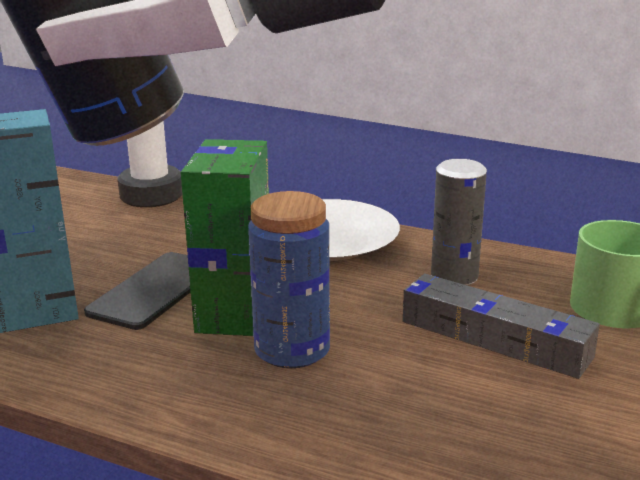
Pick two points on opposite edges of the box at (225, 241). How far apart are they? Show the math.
Real size ≈ 19.4 cm
Edges: (225, 140), (225, 334)
Apparent size = 334 − 140 = 194 px
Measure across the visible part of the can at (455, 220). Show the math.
Real size ≈ 5.1 cm
Edges: (434, 219), (482, 223)
Apparent size = √((482 − 434)² + (223 − 219)²) = 48 px
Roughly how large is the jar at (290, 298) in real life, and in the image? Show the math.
Real size ≈ 16.2 cm
Edges: (286, 191), (294, 367)
Apparent size = √((294 − 286)² + (367 − 191)²) = 176 px
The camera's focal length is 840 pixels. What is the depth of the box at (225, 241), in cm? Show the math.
Depth = focal length × real size ÷ apparent size = 840 × 19.4 ÷ 194 = 84.0 cm
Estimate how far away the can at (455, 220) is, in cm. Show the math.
Depth = focal length × real size ÷ apparent size = 840 × 5.1 ÷ 48 = 89.2 cm
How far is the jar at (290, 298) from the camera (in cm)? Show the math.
Depth = focal length × real size ÷ apparent size = 840 × 16.2 ÷ 176 = 77.3 cm
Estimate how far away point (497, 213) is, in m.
3.480
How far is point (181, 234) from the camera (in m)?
1.060
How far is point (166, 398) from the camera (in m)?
0.739
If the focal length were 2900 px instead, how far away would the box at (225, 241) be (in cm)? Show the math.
Depth = focal length × real size ÷ apparent size = 2900 × 19.4 ÷ 194 = 290.0 cm
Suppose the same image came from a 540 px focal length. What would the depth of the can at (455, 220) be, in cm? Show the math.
Depth = focal length × real size ÷ apparent size = 540 × 5.1 ÷ 48 = 57.4 cm
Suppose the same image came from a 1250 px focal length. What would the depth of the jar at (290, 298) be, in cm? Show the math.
Depth = focal length × real size ÷ apparent size = 1250 × 16.2 ÷ 176 = 115.1 cm
